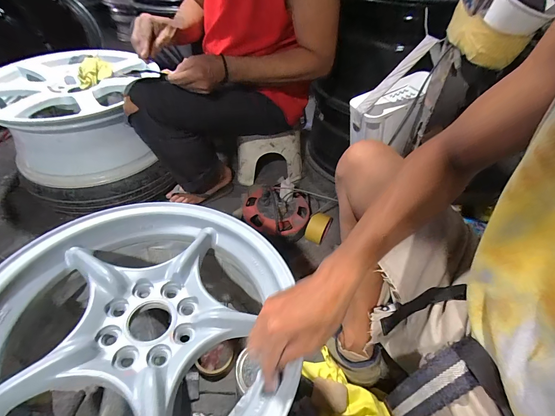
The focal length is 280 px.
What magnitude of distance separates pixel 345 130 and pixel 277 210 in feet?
1.193

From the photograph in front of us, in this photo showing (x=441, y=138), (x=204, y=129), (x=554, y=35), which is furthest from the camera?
(x=204, y=129)

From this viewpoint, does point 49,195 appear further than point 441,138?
Yes

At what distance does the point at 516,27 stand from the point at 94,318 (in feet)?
2.347

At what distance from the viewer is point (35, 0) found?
3.370 feet

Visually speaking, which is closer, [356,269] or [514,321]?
[514,321]

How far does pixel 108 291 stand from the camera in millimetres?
390

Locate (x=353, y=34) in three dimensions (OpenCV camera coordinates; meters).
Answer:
(0.194, -0.443, 0.723)

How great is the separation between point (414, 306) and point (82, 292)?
0.520 meters

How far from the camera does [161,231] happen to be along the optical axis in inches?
19.69

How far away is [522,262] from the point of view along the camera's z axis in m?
0.235

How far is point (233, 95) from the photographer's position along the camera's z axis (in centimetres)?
68.9

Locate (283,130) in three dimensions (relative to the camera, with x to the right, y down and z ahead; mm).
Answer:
(20, -245, 894)

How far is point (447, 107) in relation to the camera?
1.879 ft

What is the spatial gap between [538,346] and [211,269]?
0.486m

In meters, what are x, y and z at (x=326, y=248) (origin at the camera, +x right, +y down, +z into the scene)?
(0.153, 0.127, 0.883)

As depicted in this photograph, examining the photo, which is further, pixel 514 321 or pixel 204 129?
pixel 204 129

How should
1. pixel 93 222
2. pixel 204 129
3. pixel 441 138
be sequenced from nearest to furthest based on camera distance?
pixel 441 138
pixel 93 222
pixel 204 129

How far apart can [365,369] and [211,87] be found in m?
0.675

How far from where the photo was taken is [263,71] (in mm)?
659

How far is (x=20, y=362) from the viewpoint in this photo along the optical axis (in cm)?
37.4

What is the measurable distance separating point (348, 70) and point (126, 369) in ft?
2.891

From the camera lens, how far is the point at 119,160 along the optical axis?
31.41 inches
